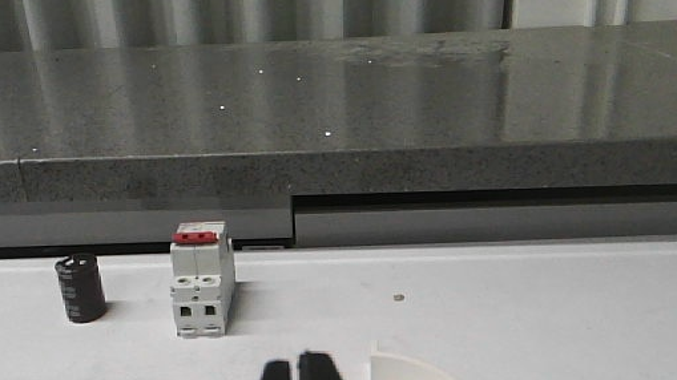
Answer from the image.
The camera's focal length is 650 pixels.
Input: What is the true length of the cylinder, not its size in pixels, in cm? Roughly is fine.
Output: 5 centimetres
